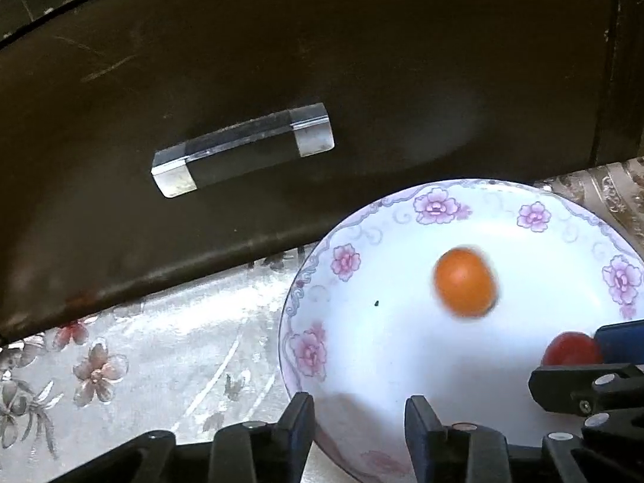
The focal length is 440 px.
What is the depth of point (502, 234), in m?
0.242
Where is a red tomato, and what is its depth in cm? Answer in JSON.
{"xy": [569, 349], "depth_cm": 17.0}
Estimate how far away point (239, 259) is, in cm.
26.3
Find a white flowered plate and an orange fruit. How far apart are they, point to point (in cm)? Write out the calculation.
White flowered plate: at (369, 335), depth ≈ 22.3 cm
Orange fruit: at (464, 282), depth ≈ 21.6 cm
Offset in the image plane ≈ 5.4 cm
Depth offset = 22.3 − 21.6 = 0.7 cm
Straight-line distance = √(offset in the image plane² + depth offset²) = √(5.4² + 0.7²) = 5.4 cm
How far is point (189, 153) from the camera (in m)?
0.193
